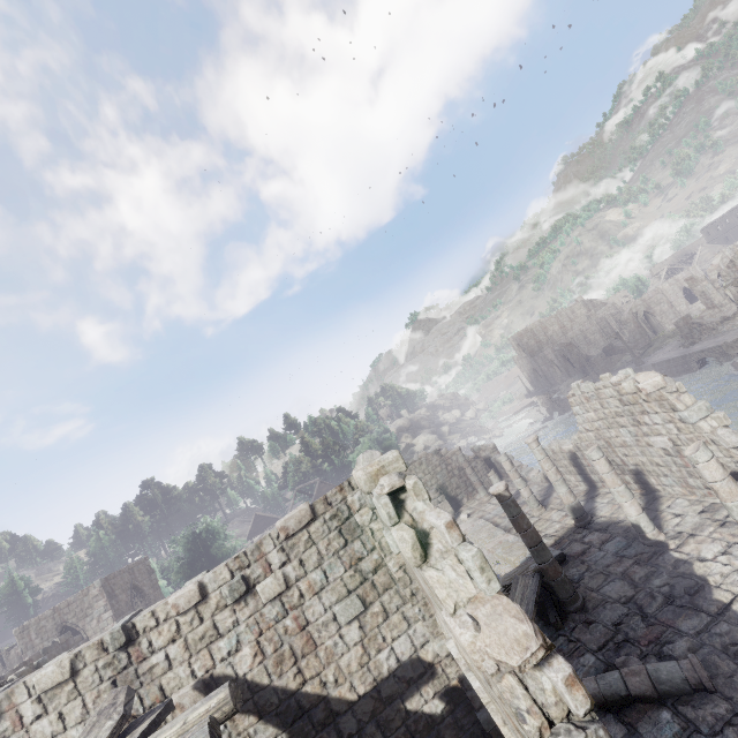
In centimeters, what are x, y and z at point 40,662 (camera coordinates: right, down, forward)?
(-848, 759, 954)

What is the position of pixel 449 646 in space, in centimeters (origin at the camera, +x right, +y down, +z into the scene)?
(113, 390, 519)

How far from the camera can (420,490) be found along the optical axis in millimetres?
5219

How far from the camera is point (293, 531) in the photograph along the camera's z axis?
26.1 ft

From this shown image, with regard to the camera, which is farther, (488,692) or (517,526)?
(517,526)

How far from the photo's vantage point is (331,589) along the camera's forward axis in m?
7.81

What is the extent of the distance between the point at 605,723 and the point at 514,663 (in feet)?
23.5

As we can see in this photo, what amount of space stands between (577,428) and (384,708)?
139ft

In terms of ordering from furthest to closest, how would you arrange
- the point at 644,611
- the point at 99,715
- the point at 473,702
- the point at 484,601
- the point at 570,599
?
the point at 570,599 > the point at 644,611 > the point at 473,702 > the point at 99,715 > the point at 484,601

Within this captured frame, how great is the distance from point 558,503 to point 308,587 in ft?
50.2

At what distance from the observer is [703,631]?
8273mm

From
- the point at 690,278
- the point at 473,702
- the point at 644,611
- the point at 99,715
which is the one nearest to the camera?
the point at 99,715

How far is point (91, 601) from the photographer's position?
82.4 feet

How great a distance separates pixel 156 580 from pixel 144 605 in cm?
230

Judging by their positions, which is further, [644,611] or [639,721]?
[644,611]

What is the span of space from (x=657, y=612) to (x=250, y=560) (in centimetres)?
1015

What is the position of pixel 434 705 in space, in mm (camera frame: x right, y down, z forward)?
(1306, 6736, 7395)

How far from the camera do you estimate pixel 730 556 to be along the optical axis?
31.8 feet

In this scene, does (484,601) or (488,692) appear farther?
(488,692)

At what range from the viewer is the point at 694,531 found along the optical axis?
36.9 ft

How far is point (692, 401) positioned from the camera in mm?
11562

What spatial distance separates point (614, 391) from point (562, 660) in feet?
41.8

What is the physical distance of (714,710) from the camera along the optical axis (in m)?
6.75
